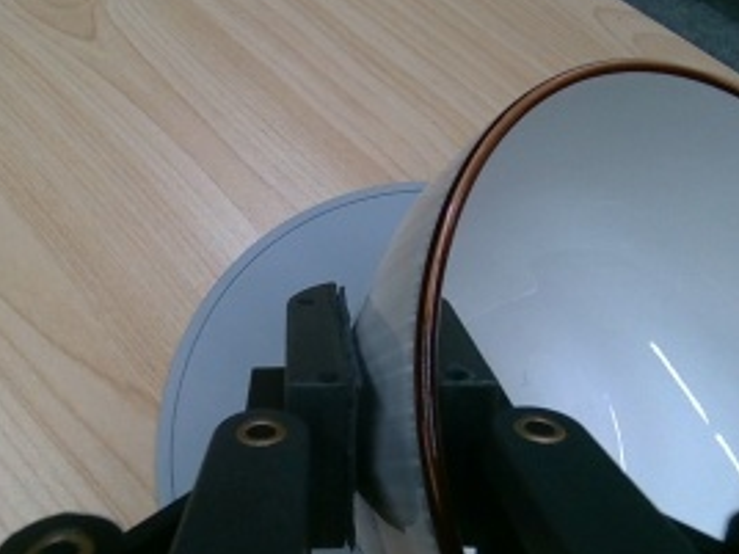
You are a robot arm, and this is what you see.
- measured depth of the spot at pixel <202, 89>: 210 mm.
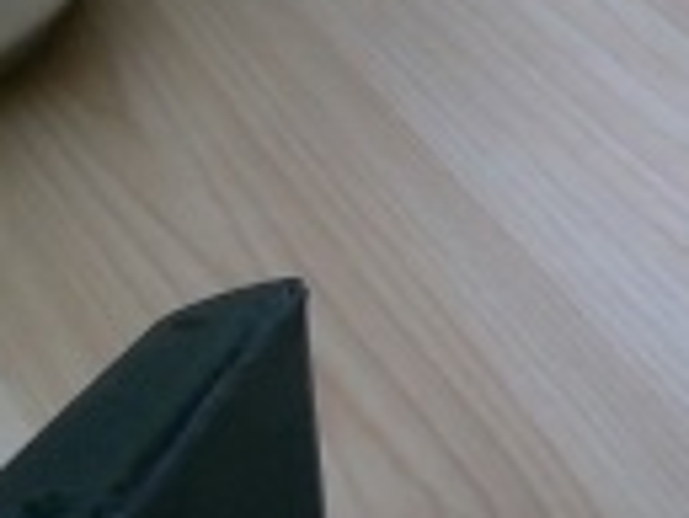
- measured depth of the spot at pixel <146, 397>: 81 mm.
